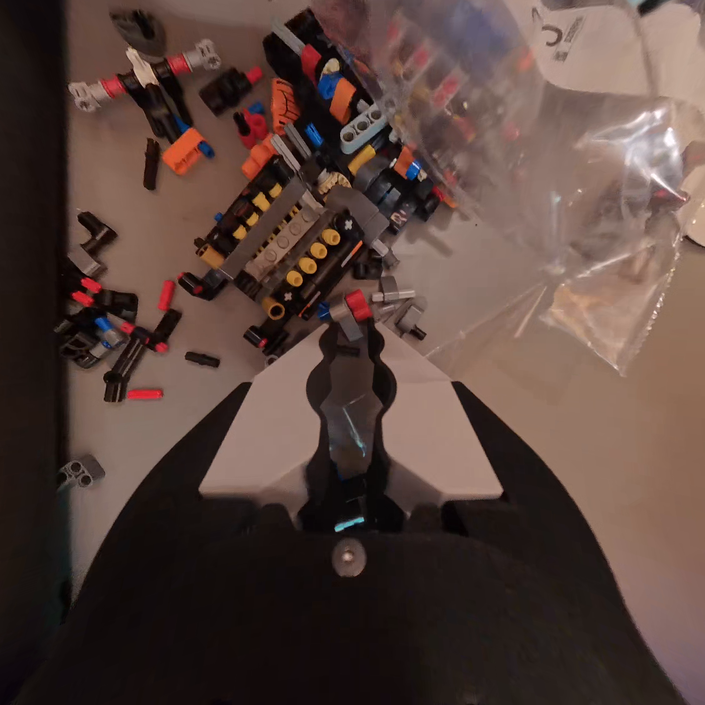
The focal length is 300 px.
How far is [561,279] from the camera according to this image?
0.15 m

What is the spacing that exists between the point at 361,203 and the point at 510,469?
128mm

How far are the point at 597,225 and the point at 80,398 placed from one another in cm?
24.4

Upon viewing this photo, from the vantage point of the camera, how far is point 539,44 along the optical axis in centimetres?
14.2

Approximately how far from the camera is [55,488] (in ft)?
0.47

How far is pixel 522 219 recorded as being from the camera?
0.11m

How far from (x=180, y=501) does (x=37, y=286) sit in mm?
148

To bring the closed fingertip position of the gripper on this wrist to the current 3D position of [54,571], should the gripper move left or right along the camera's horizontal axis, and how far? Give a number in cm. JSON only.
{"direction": "left", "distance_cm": 14.4}

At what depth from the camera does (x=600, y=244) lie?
5.08 inches

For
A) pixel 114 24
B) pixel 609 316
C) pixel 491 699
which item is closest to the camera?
pixel 491 699

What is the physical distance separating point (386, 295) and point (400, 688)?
0.14m

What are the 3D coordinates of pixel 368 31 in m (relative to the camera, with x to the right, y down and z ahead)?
(0.004, -0.074, 0.068)

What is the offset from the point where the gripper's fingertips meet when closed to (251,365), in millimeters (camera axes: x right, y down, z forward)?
(-54, 22, 5)

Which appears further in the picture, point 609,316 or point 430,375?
point 609,316

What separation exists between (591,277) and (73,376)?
25.5 centimetres

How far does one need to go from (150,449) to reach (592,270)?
232 millimetres

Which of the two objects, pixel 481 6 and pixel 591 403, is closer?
pixel 481 6

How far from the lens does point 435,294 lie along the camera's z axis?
0.16m

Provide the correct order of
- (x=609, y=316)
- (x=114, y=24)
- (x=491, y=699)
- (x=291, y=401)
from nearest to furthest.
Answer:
1. (x=491, y=699)
2. (x=291, y=401)
3. (x=609, y=316)
4. (x=114, y=24)

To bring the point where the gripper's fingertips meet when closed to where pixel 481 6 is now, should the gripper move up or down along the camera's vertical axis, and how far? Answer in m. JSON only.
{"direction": "up", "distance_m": 0.102}

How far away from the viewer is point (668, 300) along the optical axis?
6.64 inches

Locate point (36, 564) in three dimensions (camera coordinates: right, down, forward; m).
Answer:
(-0.146, 0.098, 0.137)

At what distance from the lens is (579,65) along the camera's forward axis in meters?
0.14

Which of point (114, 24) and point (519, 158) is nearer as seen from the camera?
point (519, 158)

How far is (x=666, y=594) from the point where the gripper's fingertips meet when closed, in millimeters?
232

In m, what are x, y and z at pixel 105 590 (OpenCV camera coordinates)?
(-0.040, 0.039, 0.049)

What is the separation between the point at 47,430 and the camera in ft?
0.46
